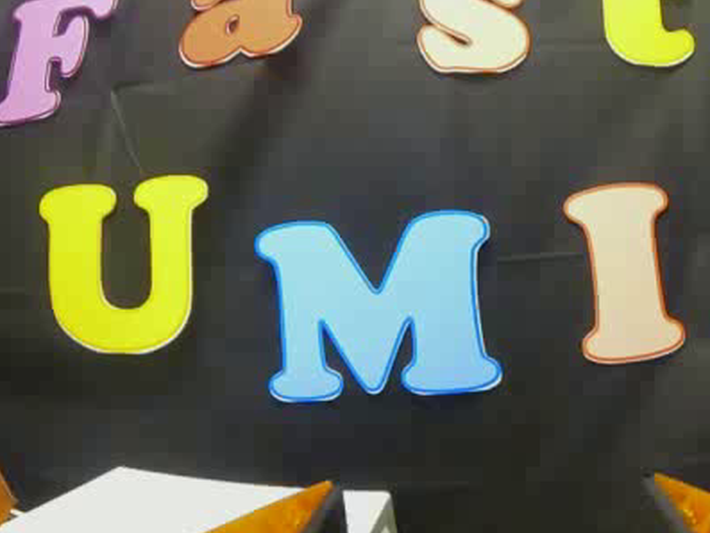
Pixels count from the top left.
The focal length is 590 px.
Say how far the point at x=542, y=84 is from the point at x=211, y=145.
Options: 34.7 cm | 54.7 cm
54.7 cm
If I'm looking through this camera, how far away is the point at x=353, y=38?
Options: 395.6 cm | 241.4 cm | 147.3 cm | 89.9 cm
89.9 cm
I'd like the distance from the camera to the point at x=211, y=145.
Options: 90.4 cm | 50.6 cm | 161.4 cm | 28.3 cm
90.4 cm
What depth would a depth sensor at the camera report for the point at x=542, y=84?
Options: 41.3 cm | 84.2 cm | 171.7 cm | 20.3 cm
84.2 cm
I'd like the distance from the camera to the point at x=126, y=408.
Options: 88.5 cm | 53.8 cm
88.5 cm
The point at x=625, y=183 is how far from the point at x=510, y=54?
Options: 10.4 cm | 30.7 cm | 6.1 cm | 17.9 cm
30.7 cm
